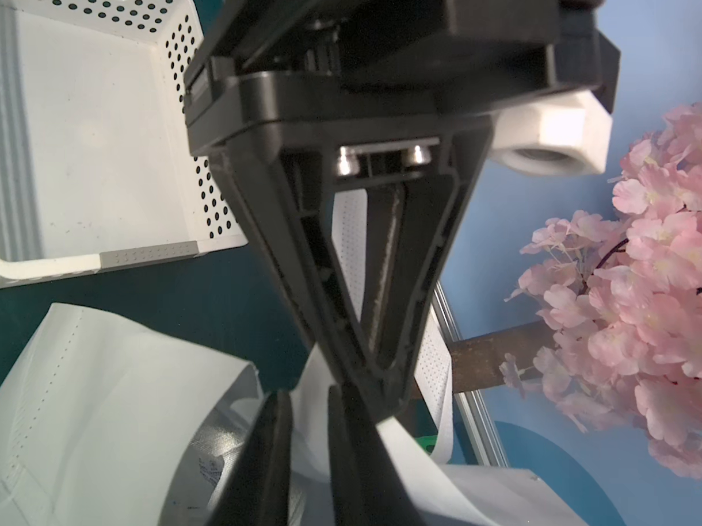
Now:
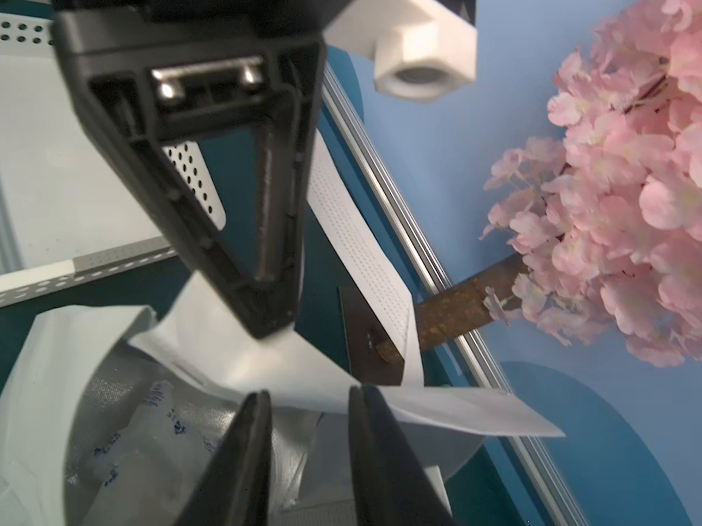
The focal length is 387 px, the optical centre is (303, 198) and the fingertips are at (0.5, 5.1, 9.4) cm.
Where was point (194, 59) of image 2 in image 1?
[380, 137]
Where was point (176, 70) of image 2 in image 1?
[362, 148]
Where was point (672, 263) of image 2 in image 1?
out of view
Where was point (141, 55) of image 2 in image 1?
[331, 128]
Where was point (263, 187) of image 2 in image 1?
[383, 256]
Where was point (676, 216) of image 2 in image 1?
out of view
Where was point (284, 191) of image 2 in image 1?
[415, 271]
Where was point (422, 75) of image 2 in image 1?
[546, 154]
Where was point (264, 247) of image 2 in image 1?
[377, 323]
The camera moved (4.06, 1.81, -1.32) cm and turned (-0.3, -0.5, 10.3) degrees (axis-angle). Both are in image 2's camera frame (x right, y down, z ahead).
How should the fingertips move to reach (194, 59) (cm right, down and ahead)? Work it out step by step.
Match in image 1: (380, 137)
Lens distortion: small
Without the rotation = (380, 137) rotated by (0.3, 0.5, -10.3) degrees = (371, 122)
Parallax in x = 371 - 194 = 177 px
Pixels from centre = 371 - 303 = 68 px
Depth = (focal length × move right - pixels from centre × move ahead) / parallax = (387 × 4.06 - 68 × (-1.32)) / 177 = (1571.22 - (-89.76)) / 177 = 1660.98 / 177 = 9.4 cm
Right of the camera ≈ -2.6 cm
Down from the camera ≈ -3.1 cm
From the fingertips = (right, down, depth) - fingertips = (-2.6, -3.1, 9.4) - (0.5, 5.1, 9.4) = (-3.1, -8.2, 0.0) cm
Between the fingers? no
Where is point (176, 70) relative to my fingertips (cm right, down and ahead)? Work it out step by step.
Match in image 1: (362, 148)
Lens distortion: small
Without the rotation = (362, 148) rotated by (0.3, 0.5, -10.3) degrees = (355, 136)
Parallax in x = 355 - 176 = 179 px
Pixels from centre = 355 - 303 = 52 px
Depth = (focal length × move right - pixels from centre × move ahead) / parallax = (387 × 4.06 - 52 × (-1.32)) / 179 = (1571.22 - (-68.64)) / 179 = 1639.86 / 179 = 9.2 cm
Right of the camera ≈ -3.0 cm
Down from the camera ≈ -2.8 cm
From the fingertips = (right, down, depth) - fingertips = (-3.0, -2.8, 9.2) - (0.5, 5.1, 9.4) = (-3.5, -7.9, -0.2) cm
Between the fingers? no
